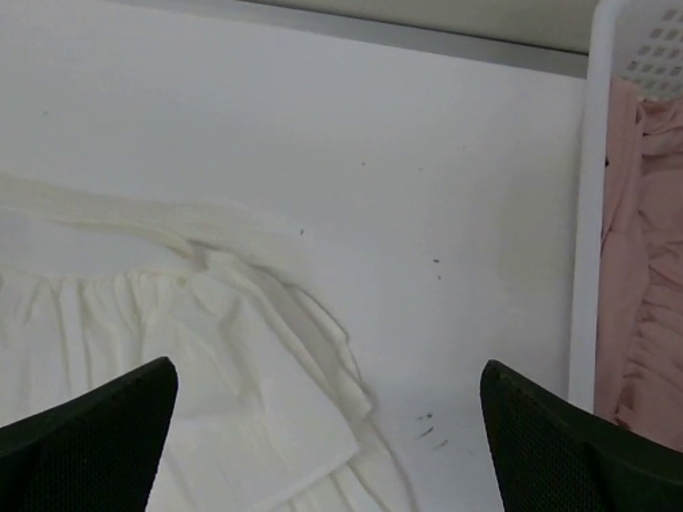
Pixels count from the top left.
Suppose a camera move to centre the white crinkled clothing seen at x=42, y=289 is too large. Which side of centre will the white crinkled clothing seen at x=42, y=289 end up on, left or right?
Right.
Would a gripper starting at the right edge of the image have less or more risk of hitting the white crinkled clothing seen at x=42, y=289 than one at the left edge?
Less.
